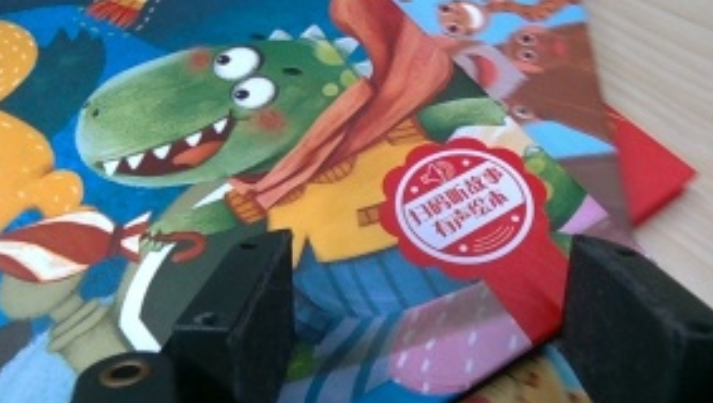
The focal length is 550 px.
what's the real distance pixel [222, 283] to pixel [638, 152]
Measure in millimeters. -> approx 132 millimeters
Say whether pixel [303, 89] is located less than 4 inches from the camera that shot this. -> No.
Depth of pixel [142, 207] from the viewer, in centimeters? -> I'd say 11.2 centimeters.
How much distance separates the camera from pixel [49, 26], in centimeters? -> Approximately 16.7 centimeters.
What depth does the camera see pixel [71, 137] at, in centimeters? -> Approximately 13.0 centimeters.
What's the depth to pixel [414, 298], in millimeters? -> Its depth is about 98 millimeters.
